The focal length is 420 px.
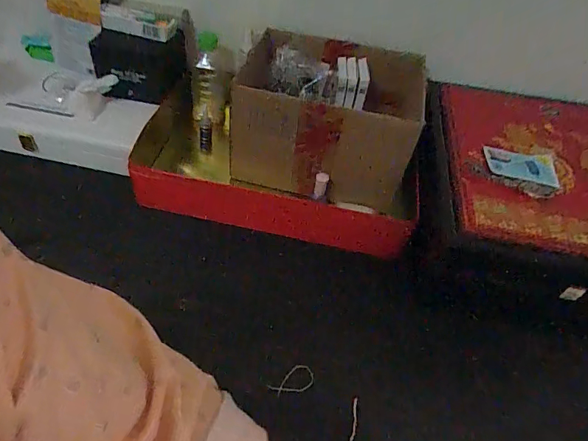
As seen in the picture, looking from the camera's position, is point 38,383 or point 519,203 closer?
point 38,383

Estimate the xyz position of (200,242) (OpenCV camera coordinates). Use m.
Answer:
(-0.154, 0.037, 0.671)

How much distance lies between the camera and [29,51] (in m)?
0.756

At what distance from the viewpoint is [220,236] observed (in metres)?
0.663

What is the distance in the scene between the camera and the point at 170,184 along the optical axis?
23.85 inches

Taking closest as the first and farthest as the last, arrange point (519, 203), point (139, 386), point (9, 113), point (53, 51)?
1. point (139, 386)
2. point (519, 203)
3. point (9, 113)
4. point (53, 51)

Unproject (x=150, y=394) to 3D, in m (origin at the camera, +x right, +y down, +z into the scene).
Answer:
(-0.097, 0.118, 0.276)

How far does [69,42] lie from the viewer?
701mm

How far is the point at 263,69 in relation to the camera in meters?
0.710

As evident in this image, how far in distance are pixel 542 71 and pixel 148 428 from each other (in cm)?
82.0

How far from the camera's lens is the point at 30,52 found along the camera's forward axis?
75.4 cm

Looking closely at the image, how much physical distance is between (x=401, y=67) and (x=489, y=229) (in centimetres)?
30.3

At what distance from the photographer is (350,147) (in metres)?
0.657

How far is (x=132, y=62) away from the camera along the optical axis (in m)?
0.687

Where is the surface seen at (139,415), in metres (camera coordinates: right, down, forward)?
(-0.102, 0.128, 0.267)

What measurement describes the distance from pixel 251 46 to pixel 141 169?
269 millimetres

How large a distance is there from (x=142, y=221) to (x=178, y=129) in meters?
0.185

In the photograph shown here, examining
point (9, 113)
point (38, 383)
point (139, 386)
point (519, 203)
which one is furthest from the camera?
point (9, 113)

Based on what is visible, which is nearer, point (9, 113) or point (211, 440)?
point (211, 440)

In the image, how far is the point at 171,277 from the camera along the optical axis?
706 mm

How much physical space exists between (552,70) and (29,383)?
0.886 meters

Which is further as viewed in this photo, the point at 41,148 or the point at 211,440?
the point at 41,148

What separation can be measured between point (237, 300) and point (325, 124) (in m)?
0.333
